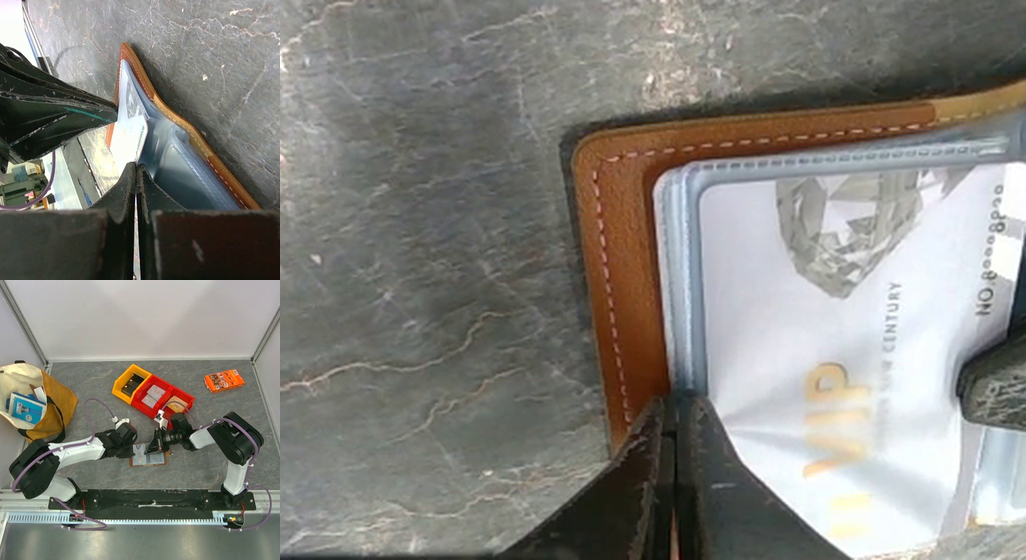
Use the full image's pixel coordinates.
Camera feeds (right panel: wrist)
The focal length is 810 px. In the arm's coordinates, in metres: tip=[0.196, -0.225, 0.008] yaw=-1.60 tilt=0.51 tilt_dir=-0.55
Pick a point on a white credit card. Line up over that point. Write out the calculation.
White credit card: at (862, 333)
Where the gripper would land: (668, 407)
Error right in the image ≈ 0.033 m
Error up in the image ≈ 0.016 m
Image right, in the arm's axes = (cos(yaw), sin(yaw)) = (cos(-1.60), sin(-1.60)) = (-0.029, -1.000)
Image up, in the arm's axes = (-sin(yaw), cos(yaw)) = (1.000, -0.029)
Move = error right × image right + error up × image up = 0.033 × (-0.029, -1.000) + 0.016 × (1.000, -0.029) = (0.015, -0.033) m
New position = tip + move = (0.196, -0.225) + (0.015, -0.033) = (0.211, -0.258) m
Length of the move = √(0.015² + (-0.033)²) = 0.036 m
Lined up already (within 0.02 m)? 0.036 ≥ 0.02, so no
